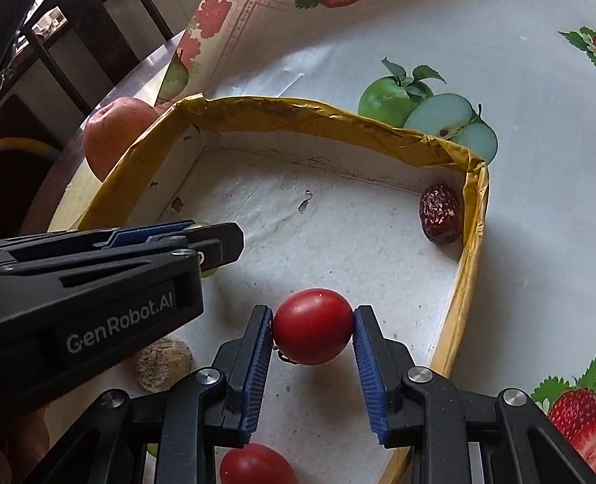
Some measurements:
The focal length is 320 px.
<question>Please report the distance between the lens and point [148, 463]. Report lengths in mm.</question>
<answer>132</answer>
<question>In three-dimensional space, how far apart are point [148, 463] and point [110, 123]? Report lengths in mm.</question>
<answer>221</answer>
<question>I'm checking: point [421, 228] further than 200 mm from the camera? Write 1 for yes and 0 for no.</question>
<answer>0</answer>
<question>the depth at point [189, 329]? Report lengths in mm.</question>
<answer>164</answer>
<question>Checking: how far is point [110, 123] from my camera right now? Report lengths in mm.</question>
<answer>196</answer>
<question>Say which is nearer to the lens: point [336, 75] or point [531, 306].</question>
<answer>point [531, 306]</answer>
<question>How far into the scene is point [508, 353], counting from the camera? Report lengths in mm.</question>
<answer>116</answer>
